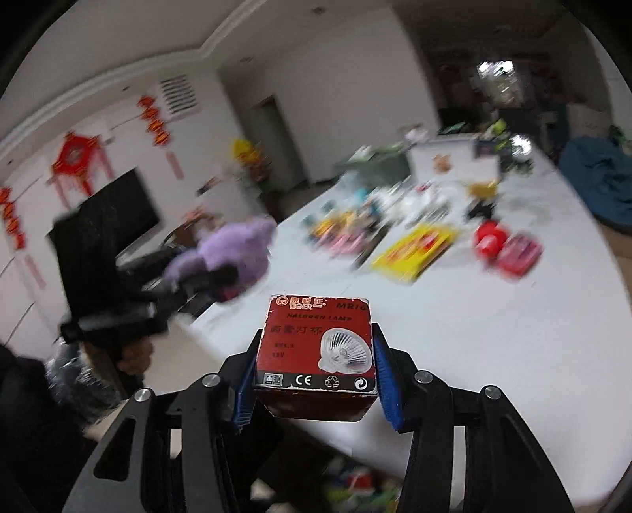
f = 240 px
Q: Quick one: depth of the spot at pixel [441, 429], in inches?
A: 2.0in.
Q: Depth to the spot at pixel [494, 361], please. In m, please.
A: 0.169m.
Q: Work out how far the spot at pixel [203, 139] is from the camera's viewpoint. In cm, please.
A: 236.2cm.
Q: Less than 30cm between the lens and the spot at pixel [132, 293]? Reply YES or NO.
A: YES.
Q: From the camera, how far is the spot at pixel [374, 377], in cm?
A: 9.0cm.
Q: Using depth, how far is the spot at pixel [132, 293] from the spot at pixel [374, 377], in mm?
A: 164mm.
